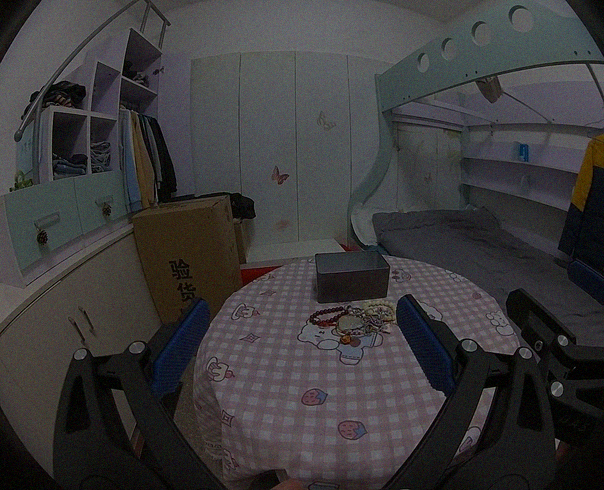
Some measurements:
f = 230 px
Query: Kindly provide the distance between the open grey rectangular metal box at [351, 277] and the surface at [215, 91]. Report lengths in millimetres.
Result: Around 1589 mm.
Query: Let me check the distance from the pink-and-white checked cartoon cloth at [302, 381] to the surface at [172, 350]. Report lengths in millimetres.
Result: Around 245 mm.
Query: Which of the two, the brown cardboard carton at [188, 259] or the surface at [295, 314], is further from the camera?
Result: The brown cardboard carton at [188, 259].
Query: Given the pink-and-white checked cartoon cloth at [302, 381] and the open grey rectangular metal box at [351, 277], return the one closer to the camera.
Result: The pink-and-white checked cartoon cloth.
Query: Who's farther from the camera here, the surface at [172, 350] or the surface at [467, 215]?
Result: The surface at [467, 215].
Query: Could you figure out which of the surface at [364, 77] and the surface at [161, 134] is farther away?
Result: The surface at [364, 77].
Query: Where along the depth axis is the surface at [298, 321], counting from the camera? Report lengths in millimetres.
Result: Around 385 mm.
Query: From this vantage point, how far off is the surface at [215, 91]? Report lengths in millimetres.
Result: Around 1348 mm.
